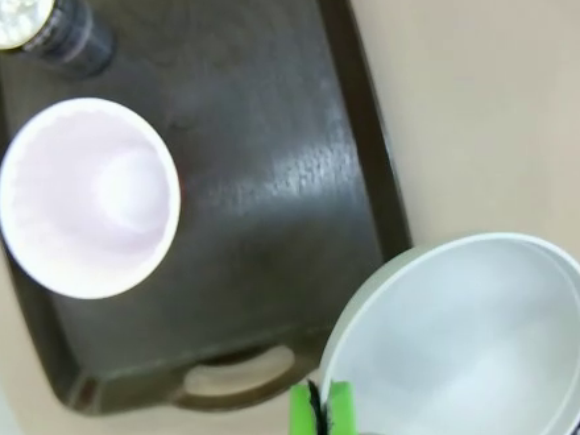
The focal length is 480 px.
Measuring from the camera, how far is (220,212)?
1.090 ft

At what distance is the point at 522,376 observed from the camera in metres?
0.16

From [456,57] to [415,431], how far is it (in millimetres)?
292

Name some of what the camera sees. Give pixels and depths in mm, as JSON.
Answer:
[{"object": "dark can", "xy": [29, 8], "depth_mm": 202}, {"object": "white cup", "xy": [88, 197], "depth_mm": 315}]

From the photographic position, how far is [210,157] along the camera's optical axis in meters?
0.33

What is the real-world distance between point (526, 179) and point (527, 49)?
11.2 cm

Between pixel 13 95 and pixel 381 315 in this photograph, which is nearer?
pixel 381 315

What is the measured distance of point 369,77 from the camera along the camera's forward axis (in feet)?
1.07

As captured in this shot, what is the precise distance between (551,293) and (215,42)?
0.27m

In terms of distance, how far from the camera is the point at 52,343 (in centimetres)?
32.2

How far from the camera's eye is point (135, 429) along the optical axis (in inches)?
13.52

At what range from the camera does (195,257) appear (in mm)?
334

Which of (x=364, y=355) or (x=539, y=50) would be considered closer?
(x=364, y=355)

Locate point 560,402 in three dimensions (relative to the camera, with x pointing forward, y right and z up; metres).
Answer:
(0.159, 0.107, -0.073)

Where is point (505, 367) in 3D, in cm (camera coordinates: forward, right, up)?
(16.4, 8.2, -5.7)

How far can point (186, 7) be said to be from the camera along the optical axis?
31.5 centimetres

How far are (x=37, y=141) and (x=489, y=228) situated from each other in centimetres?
32.9

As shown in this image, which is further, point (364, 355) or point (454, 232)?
point (454, 232)
